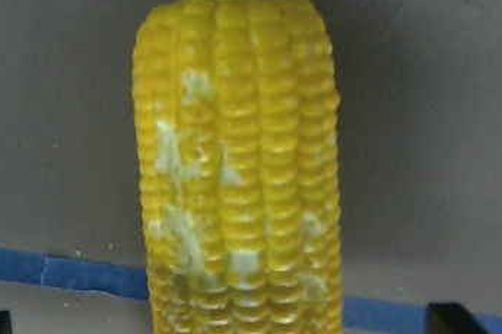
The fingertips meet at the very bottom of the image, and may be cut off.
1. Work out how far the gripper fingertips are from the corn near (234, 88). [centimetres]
Approx. 5.8 cm.
